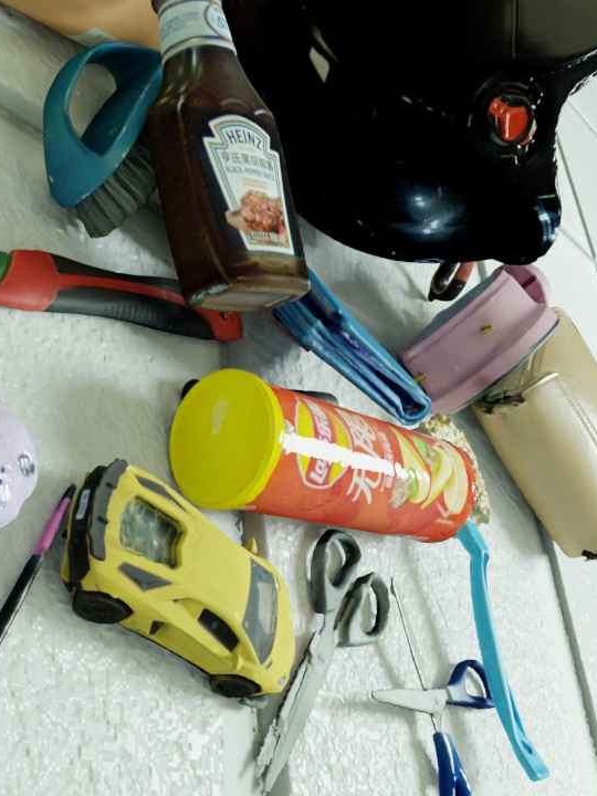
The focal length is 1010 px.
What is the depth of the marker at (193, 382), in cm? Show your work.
Opposite edges: (178, 393), (335, 396)
Actual span across the line of sight ~ 9.2 cm
Span in pixels = sqrt((335 - 178)**2 + (396 - 393)**2) = 157 px
Distance from the camera = focal length * actual span / span in pixels = 1010 * 9.2 / 157 = 59.2 cm
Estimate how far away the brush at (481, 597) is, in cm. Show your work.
Opposite edges: (439, 414), (539, 781)
Actual span across the line of sight ~ 25.4 cm
Span in pixels = sqrt((539 - 439)**2 + (781 - 414)**2) = 380 px
Distance from the camera = focal length * actual span / span in pixels = 1010 * 25.4 / 380 = 67.5 cm
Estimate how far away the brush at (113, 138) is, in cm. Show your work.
Opposite edges: (106, 43), (93, 237)
Actual span across the line of sight ~ 10.6 cm
Span in pixels = sqrt((106 - 93)**2 + (237 - 43)**2) = 194 px
Distance from the camera = focal length * actual span / span in pixels = 1010 * 10.6 / 194 = 55.2 cm
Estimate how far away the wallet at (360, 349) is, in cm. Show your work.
Opposite edges: (296, 300), (416, 426)
Actual span across the line of sight ~ 10.6 cm
Span in pixels = sqrt((416 - 296)**2 + (426 - 300)**2) = 174 px
Distance from the camera = focal length * actual span / span in pixels = 1010 * 10.6 / 174 = 61.5 cm
